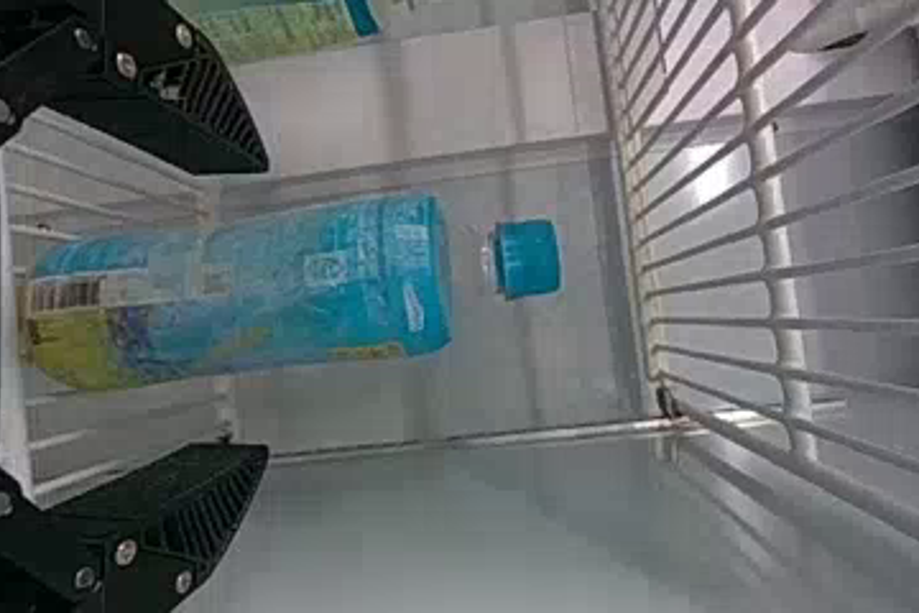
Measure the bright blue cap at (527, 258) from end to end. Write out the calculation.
True span ≈ 2.8 cm
Edges: (527, 220), (527, 295)
Apparent span = 295 - 220 = 75 px
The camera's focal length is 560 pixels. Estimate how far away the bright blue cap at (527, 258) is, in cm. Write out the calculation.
Depth = focal length × true span / apparent span = 560 × 2.8 / 75 = 20.9 cm
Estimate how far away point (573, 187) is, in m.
0.375
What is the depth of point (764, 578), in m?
0.145
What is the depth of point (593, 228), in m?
0.373
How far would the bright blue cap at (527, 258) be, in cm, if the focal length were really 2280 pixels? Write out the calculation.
Depth = focal length × true span / apparent span = 2280 × 2.8 / 75 = 85.1 cm
